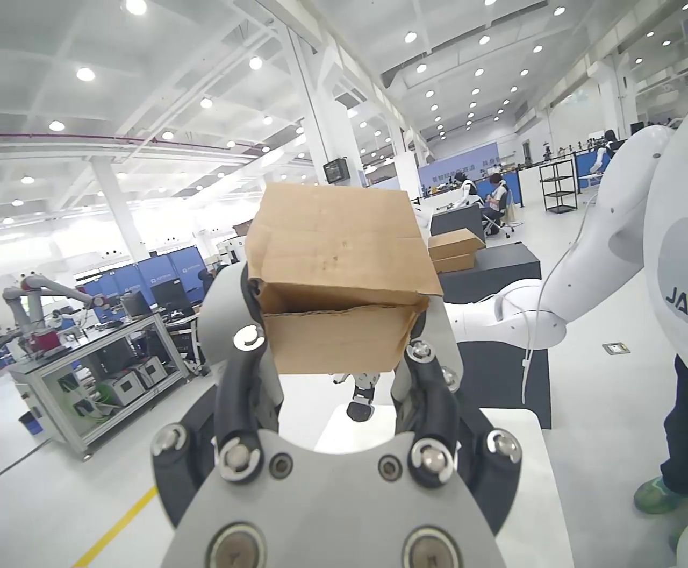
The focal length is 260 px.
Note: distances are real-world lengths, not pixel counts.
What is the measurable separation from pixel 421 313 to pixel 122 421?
11.917ft

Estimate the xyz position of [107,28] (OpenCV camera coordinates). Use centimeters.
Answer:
(-459.1, -520.5, 444.6)

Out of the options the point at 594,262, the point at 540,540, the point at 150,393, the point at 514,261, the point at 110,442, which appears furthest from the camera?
the point at 150,393

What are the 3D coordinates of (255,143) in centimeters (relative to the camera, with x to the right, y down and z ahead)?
(-246.2, -438.4, 771.2)

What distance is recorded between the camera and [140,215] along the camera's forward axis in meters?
6.526

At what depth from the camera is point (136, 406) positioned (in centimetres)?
249.3

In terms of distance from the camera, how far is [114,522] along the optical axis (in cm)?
141.8

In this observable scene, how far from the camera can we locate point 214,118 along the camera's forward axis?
6.850 m

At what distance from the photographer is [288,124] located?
739.0 cm

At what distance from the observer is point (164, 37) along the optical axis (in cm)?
515.7

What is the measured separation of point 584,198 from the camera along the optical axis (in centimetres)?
522.4

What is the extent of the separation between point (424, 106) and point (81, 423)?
31.730 feet

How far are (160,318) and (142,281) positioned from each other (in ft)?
11.499

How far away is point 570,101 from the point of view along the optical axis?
5551mm

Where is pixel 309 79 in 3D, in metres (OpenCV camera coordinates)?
(-0.650, -5.208, 6.242)

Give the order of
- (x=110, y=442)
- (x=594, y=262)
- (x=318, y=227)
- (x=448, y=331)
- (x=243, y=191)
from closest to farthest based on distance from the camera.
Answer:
(x=448, y=331) < (x=318, y=227) < (x=594, y=262) < (x=110, y=442) < (x=243, y=191)

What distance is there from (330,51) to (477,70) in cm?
408.2

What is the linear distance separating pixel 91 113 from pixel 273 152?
4377 millimetres

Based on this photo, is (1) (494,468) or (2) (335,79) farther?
(2) (335,79)

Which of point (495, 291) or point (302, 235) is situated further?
point (495, 291)

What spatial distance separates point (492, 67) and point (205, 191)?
8723 mm

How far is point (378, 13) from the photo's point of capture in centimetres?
535.6

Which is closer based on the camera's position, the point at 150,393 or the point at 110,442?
the point at 110,442
